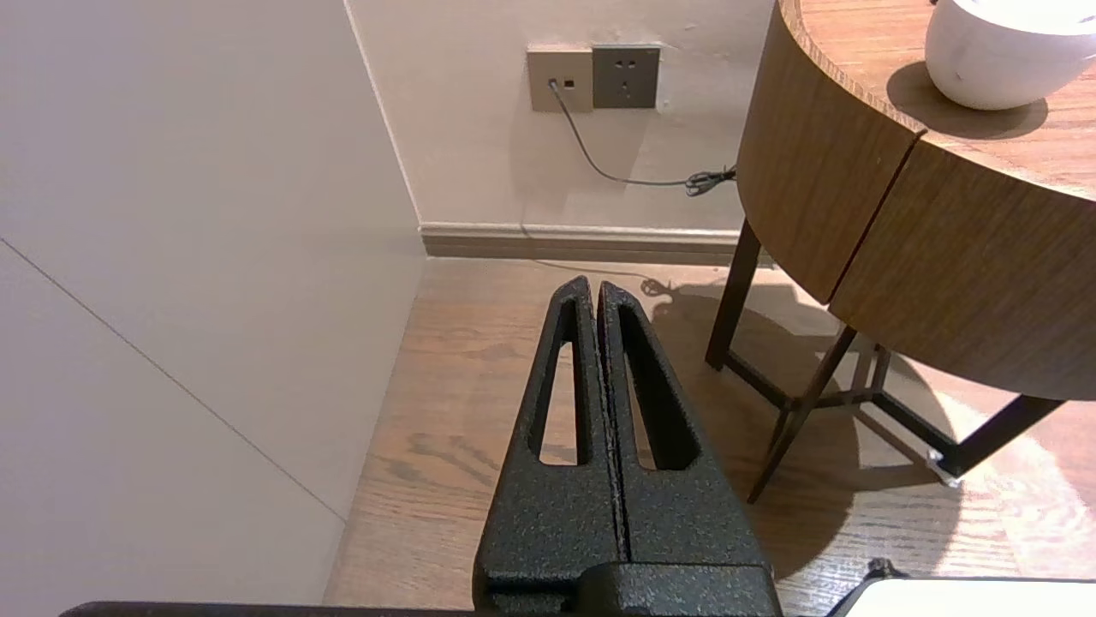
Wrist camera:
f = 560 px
Give the position of the socket in the camera frame (x right, y up, z backward), in cm.
Answer:
(9.3, 32.2, -71.0)
What are the coordinates, in cm, of the white cup in a camera-centered frame with axes x right, y up, z backward?
Answer:
(22.0, 13.0, -27.1)
